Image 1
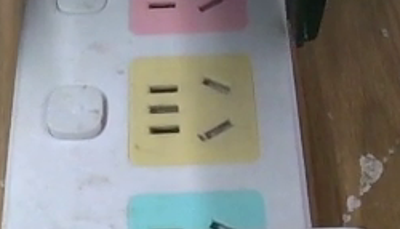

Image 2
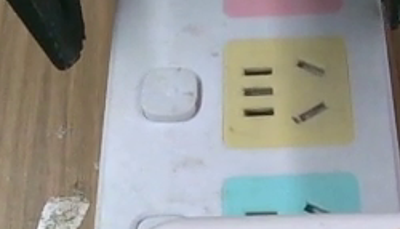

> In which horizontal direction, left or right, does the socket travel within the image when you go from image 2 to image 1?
left
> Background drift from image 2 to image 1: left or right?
left
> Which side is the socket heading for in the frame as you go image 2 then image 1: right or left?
left
